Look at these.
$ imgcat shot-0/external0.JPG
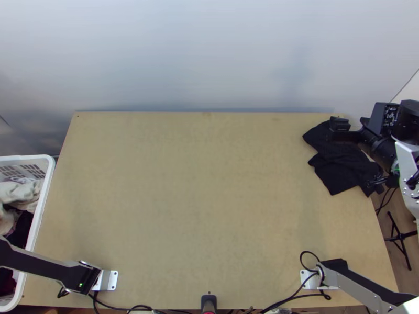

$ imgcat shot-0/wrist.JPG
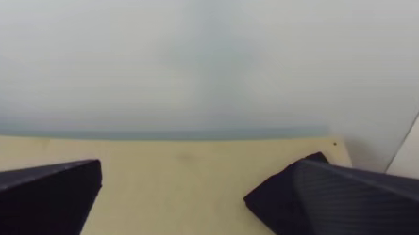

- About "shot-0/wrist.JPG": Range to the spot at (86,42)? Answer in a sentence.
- The spot at (86,42) lies at roughly 52.8 centimetres from the camera.
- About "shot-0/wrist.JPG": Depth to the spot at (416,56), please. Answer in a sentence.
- The distance between the lens and the spot at (416,56) is 59.9 centimetres.
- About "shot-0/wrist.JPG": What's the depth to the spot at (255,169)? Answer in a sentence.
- The camera sees the spot at (255,169) at a depth of 57.5 centimetres.
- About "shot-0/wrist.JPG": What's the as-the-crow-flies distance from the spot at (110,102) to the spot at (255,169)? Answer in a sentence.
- The distance separating the spot at (110,102) and the spot at (255,169) is roughly 31.1 centimetres.
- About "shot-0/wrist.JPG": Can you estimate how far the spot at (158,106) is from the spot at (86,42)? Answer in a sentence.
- The direct distance between the spot at (86,42) and the spot at (158,106) works out to 19.3 centimetres.
